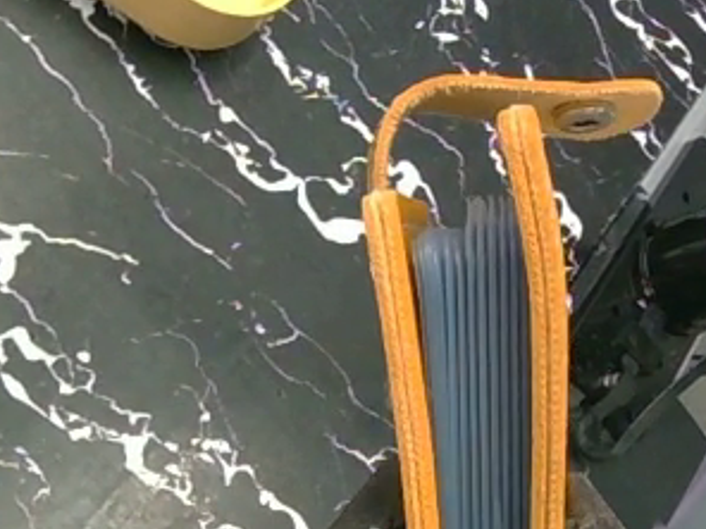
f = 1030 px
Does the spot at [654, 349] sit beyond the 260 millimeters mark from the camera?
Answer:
Yes.
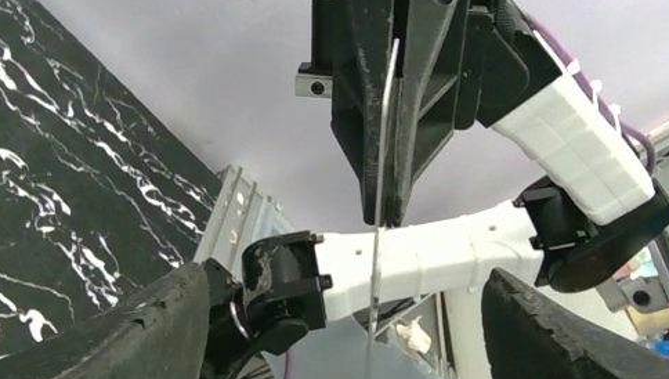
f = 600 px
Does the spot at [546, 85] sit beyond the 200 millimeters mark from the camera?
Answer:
Yes.
